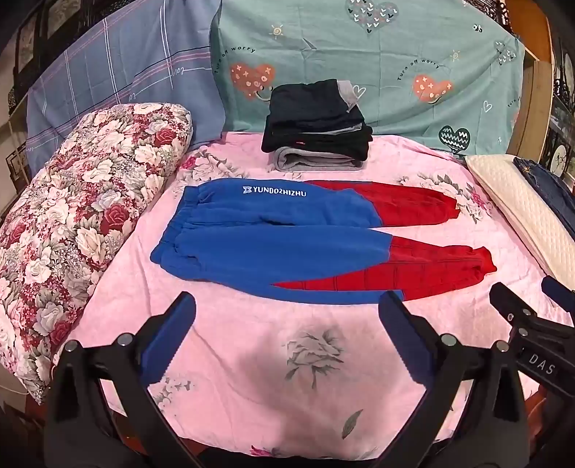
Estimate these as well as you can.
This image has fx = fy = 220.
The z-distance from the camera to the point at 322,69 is 49.7 cm.
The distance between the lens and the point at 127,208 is 36.7 cm.
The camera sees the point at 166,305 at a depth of 28.5 cm.
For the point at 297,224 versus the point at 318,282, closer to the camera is the point at 318,282.
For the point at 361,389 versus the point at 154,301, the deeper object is the point at 154,301.
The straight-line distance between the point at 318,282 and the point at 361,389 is 16.0 cm.
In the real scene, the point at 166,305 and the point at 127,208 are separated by 23.0 cm, point to point.
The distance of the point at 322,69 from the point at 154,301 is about 67.2 cm.
